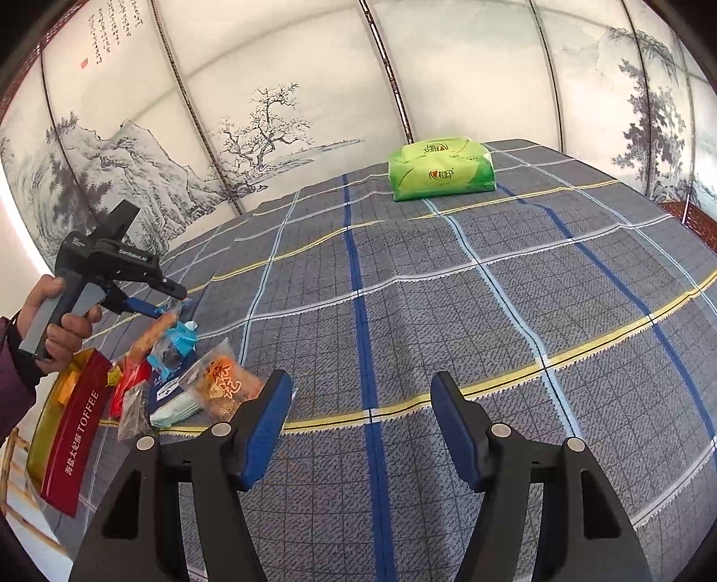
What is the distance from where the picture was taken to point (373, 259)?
0.259 meters

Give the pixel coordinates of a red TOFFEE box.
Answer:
(76, 430)

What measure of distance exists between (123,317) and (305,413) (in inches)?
20.32

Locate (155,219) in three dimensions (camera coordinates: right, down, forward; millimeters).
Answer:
(-634, -261, 655)

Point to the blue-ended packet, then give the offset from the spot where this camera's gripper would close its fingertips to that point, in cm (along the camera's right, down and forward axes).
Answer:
(173,347), offset (-16.2, 0.2, 6.8)

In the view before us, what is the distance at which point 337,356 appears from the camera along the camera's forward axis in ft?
0.608

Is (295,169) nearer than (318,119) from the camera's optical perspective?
No

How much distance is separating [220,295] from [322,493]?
265mm

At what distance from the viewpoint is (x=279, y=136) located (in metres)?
0.577

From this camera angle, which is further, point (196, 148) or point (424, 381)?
point (196, 148)

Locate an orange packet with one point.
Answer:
(222, 385)

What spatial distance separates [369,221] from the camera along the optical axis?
325 millimetres

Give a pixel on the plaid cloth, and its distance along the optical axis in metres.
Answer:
[448, 287], 0.202 metres

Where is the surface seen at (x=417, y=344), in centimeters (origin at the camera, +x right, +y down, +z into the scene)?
(3.7, 2.6, 17.2)

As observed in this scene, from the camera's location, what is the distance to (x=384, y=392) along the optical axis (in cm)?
15.4

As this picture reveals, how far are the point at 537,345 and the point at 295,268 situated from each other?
0.242 meters

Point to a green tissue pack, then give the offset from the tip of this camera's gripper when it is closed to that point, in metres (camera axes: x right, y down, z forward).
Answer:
[442, 170], offset (0.100, -0.200, 0.171)

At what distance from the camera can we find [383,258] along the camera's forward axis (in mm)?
256

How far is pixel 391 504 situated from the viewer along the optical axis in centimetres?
10.5

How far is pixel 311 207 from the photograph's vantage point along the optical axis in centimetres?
43.6

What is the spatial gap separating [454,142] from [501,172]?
0.093 metres

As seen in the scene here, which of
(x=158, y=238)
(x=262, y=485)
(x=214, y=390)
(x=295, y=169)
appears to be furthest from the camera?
(x=158, y=238)
